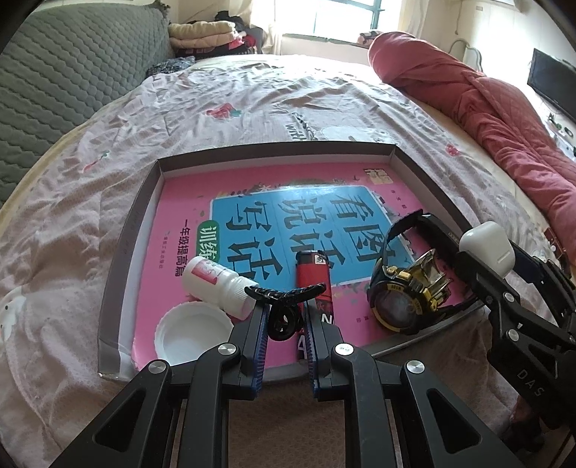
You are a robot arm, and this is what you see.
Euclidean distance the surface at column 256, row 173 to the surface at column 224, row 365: 21.5 cm
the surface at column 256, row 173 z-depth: 25.0 cm
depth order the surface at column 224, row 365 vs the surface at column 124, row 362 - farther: The surface at column 124, row 362
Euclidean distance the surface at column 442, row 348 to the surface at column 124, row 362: 22.3 cm
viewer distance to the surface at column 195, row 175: 24.3 cm
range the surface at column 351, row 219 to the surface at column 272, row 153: 11.8 cm
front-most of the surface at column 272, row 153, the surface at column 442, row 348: The surface at column 442, row 348
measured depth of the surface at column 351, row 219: 21.0 cm
